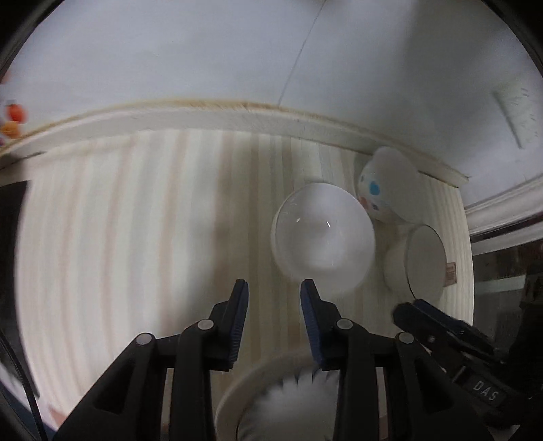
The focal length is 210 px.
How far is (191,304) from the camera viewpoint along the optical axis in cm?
21.3

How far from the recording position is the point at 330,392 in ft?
0.649

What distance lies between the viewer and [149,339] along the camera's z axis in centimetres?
6.1

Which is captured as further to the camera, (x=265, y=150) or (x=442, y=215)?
(x=442, y=215)

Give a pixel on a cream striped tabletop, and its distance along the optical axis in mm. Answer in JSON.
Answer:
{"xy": [135, 238], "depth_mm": 212}

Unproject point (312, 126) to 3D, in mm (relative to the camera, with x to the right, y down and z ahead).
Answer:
(62, -163, 293)

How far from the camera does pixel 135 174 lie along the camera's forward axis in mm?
229

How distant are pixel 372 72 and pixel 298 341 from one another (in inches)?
14.43

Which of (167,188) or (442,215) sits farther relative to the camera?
(442,215)

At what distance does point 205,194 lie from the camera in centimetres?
24.9

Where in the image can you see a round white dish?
[424, 261]

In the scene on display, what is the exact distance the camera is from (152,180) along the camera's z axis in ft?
0.767

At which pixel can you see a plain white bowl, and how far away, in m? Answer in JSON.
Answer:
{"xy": [322, 238], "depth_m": 0.269}

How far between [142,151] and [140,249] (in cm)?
14.0

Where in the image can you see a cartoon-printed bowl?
(383,183)

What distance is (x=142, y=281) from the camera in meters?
0.203

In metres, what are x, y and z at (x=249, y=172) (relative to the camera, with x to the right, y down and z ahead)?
(-0.030, -0.077, 0.272)

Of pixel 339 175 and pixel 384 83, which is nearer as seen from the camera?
pixel 384 83

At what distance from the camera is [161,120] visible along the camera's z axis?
243 millimetres

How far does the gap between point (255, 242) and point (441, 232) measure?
43.7cm

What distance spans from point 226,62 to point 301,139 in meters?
0.172
